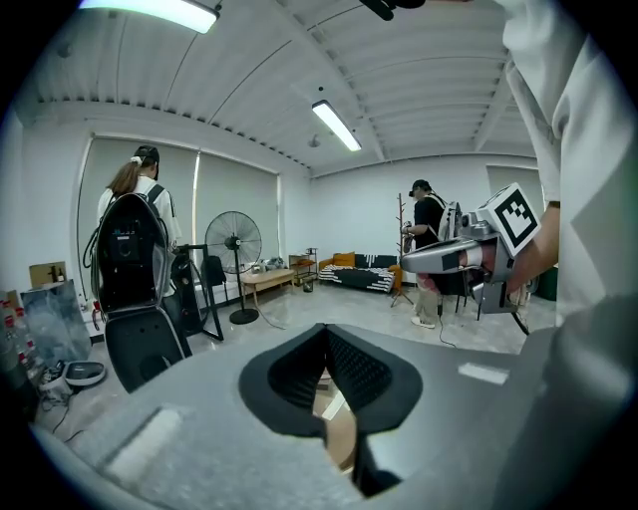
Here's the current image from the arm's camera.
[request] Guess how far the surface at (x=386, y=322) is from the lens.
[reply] 5.6 ft
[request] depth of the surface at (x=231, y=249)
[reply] 5.6 ft
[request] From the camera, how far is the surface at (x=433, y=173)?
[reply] 7.9 ft
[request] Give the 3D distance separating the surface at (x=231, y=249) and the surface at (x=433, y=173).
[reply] 12.3 ft
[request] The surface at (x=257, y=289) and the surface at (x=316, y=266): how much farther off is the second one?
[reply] 5.6 ft
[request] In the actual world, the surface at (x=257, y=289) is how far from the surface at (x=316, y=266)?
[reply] 6.3 ft
